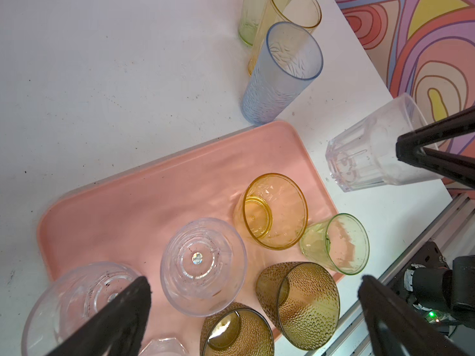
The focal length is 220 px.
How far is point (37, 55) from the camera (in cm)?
29.7
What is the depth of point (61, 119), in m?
0.284
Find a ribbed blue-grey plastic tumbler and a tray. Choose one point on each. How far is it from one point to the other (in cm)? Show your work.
Ribbed blue-grey plastic tumbler: at (288, 36), depth ≈ 29.4 cm
Tray: at (119, 220), depth ≈ 26.9 cm
Difference in the image plane ≈ 31.4 cm
Depth difference = 29.4 - 26.9 = 2.5 cm
Distance = √(difference in the image plane² + depth difference²) = √(31.4² + 2.5²) = 31.5 cm
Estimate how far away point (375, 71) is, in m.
0.558
